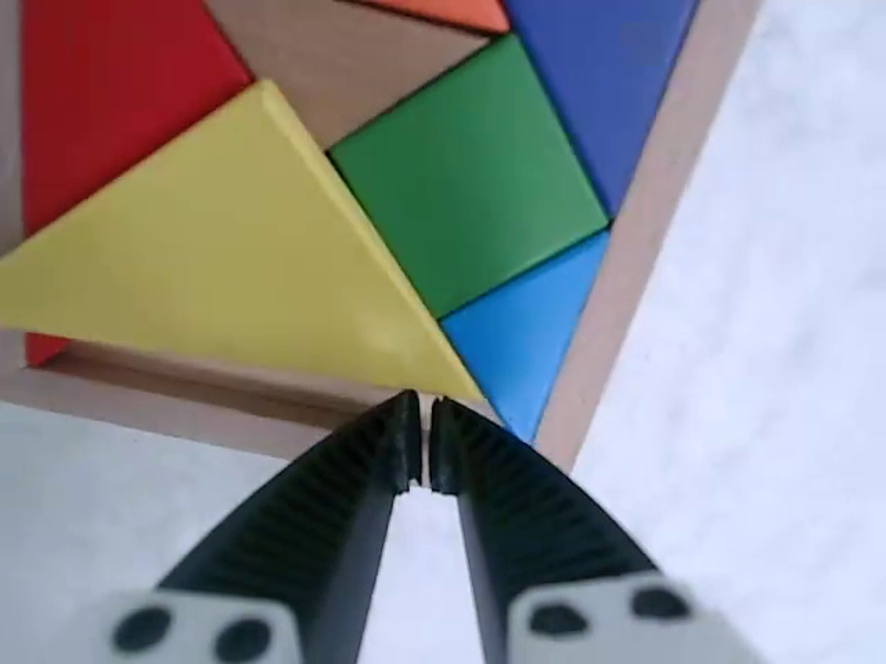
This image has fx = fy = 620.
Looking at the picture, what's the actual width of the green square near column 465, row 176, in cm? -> roughly 3.5cm
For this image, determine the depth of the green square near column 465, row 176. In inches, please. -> Looks like 4.1in.
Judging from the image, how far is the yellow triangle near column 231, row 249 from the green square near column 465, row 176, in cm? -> Just about 4.3cm.
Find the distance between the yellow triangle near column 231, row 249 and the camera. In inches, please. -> Approximately 4.4in.
